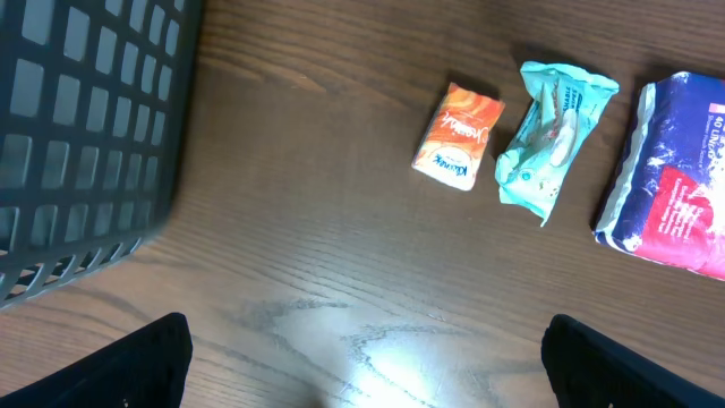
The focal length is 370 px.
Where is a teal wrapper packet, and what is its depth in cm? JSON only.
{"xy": [570, 92], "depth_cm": 27.1}
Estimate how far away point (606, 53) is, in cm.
30.6
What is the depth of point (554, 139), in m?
0.270
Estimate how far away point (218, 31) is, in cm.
33.8
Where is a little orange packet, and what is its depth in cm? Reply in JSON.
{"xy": [449, 156], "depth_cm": 28.6}
